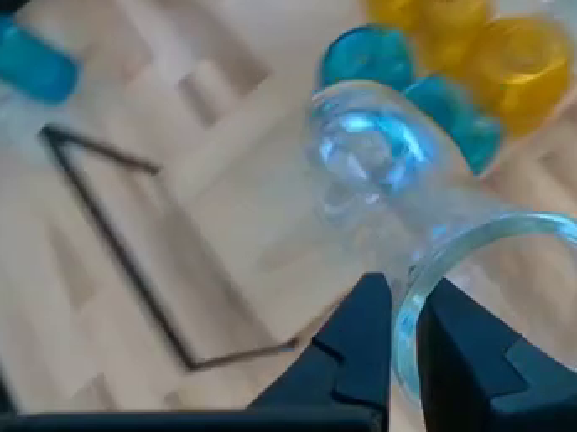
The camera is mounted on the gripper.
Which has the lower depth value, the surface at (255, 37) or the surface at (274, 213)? The surface at (274, 213)
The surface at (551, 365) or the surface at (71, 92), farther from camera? The surface at (71, 92)
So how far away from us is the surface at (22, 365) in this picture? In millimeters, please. 581 mm
